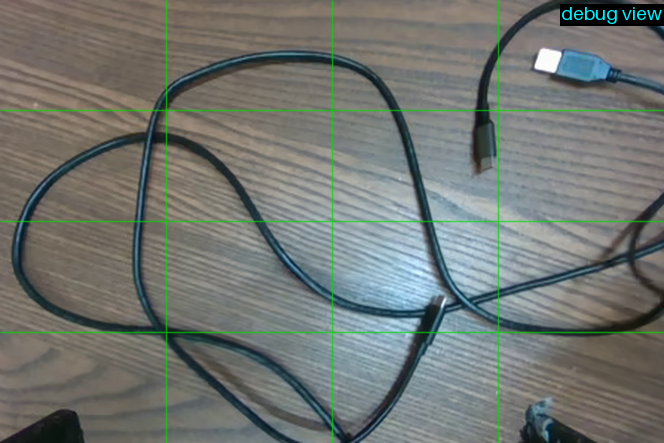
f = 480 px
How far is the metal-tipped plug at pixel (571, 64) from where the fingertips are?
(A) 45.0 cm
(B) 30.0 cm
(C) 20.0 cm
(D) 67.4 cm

B

